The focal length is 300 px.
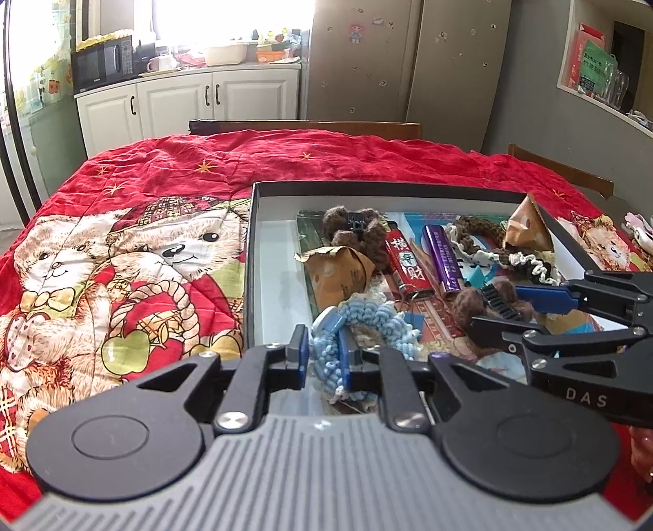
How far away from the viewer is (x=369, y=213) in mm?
238

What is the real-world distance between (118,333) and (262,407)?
16.6 centimetres

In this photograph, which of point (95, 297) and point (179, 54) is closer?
point (95, 297)

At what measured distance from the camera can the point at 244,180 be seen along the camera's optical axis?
0.336 metres

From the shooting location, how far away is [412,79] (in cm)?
111.3

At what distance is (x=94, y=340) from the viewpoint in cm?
16.3

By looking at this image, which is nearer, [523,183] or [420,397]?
[420,397]

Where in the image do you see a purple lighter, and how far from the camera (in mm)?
(443, 255), 235 mm

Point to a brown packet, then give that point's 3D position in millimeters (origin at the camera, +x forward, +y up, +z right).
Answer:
(339, 272), at (180, -7, 9)

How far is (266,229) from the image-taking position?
26.0 cm

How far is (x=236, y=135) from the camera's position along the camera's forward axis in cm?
42.6

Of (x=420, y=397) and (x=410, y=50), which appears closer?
(x=420, y=397)

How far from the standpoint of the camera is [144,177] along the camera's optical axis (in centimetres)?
32.9

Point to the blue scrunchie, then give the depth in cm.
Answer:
(367, 317), 16.6 cm

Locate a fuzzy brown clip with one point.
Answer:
(354, 236)

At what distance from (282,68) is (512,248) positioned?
150.8cm

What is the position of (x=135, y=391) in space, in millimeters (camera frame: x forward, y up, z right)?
(63, -35, -49)

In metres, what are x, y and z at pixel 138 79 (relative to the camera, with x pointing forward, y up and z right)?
(1.203, 0.979, -1.005)

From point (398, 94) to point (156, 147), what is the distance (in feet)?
3.594

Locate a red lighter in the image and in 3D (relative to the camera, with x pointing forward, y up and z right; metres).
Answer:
(406, 262), at (0.225, -0.002, 0.063)

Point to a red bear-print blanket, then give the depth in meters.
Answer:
(163, 196), 0.300 meters

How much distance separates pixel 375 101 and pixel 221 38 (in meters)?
1.141

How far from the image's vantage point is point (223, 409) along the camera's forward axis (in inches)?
2.47
